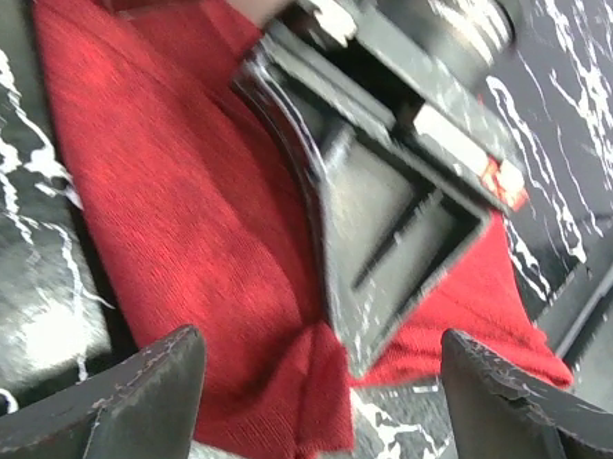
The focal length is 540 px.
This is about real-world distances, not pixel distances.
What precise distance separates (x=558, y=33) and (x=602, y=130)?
0.085 metres

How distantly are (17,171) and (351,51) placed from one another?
0.374 feet

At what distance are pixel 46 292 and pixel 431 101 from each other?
0.448ft

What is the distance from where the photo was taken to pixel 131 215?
0.189 m

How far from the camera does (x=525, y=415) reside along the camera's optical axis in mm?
87

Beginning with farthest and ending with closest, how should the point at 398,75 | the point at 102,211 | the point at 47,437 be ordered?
the point at 102,211
the point at 398,75
the point at 47,437

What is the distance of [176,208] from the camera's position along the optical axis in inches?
7.82

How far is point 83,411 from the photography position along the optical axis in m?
0.086

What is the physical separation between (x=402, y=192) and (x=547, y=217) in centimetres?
20.8

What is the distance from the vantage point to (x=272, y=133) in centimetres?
20.5

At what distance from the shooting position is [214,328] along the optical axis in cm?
19.2

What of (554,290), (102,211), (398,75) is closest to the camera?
(398,75)

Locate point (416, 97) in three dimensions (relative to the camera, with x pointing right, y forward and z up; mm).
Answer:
(34, 170, 41)

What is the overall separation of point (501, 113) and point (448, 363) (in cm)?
25.3

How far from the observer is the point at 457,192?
0.608ft

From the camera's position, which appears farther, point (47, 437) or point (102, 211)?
point (102, 211)

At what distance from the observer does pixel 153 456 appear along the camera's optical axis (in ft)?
0.337

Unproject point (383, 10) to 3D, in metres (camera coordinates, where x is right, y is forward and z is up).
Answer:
(0.025, 0.180, 0.071)

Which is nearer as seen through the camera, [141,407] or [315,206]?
[141,407]

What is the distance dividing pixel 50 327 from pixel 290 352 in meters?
0.080

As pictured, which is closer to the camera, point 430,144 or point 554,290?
point 430,144

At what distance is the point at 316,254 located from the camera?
201mm

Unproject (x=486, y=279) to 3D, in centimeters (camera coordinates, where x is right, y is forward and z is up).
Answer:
(9.3, 27.2, -2.6)
